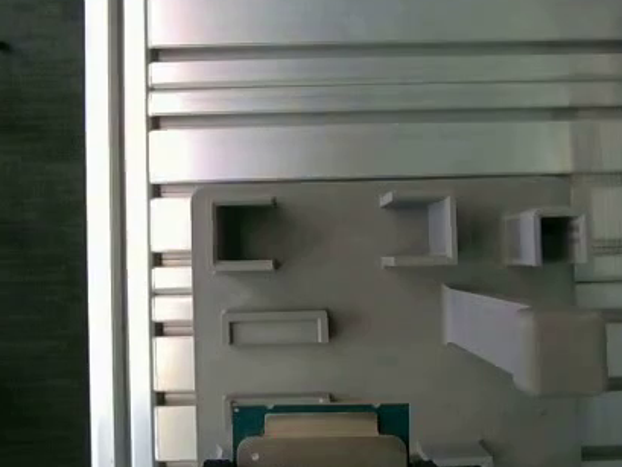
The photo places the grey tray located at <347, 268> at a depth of 342 millimeters.
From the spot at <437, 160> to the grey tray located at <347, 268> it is 82 millimeters.
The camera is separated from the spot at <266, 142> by 348 millimeters.
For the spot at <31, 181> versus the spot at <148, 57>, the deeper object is the spot at <31, 181>.
